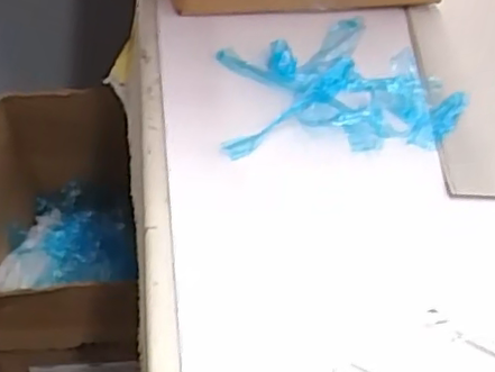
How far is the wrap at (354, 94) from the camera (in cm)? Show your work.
Edge pixels: (222, 144), (449, 133)
Actual size ≈ 18.8 cm
Apparent size = √((449 − 222)² + (144 − 133)²) = 227 px
Focal length ≈ 680 px
Distance = focal length × actual size ÷ apparent size = 680 × 18.8 ÷ 227 = 56.3 cm
